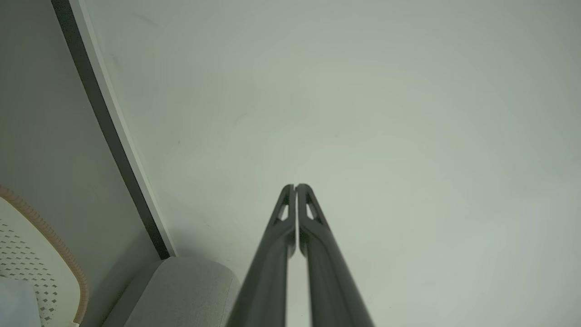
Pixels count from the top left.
> I need to know: is point column 91, row 54 nearer the camera than point column 504, row 289 is? (yes/no)
Yes.
> Distance from camera: which is greater, point column 449, row 59 or point column 173, row 202? Tell me briefly.
Farther: point column 173, row 202
> How far away from the viewer does point column 200, row 183 sit? Tell me briefly.
Approximately 0.656 m.
> For this image, is the camera closer to point column 82, row 277 or not, when compared with point column 61, row 156? (yes/no)
Yes.
